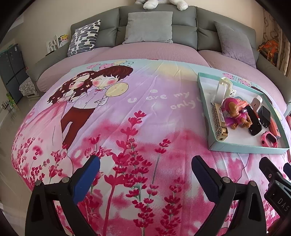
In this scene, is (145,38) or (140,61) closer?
(140,61)

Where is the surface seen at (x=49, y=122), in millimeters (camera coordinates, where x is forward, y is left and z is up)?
(217, 254, 7)

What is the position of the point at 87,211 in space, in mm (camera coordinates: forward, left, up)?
(104, 80, -119)

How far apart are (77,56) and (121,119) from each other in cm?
102.1

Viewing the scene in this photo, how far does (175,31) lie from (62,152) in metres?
1.09

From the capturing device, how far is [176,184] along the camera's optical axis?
12.9 centimetres

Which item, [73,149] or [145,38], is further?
[145,38]

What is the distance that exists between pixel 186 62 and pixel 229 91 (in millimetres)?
276

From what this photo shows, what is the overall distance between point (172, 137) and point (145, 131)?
4.7 cm

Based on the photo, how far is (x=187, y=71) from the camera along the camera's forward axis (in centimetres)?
33.1

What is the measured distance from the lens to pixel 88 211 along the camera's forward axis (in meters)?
0.10

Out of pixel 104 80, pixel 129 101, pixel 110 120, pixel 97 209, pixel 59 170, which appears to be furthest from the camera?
pixel 104 80

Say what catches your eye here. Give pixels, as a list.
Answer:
- dark cabinet (10, 71)

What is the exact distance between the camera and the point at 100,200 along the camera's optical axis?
0.12m

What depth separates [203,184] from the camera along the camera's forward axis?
0.260 feet

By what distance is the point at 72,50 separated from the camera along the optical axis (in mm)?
791

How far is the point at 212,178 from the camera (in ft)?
0.22

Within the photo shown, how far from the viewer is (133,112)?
224 mm
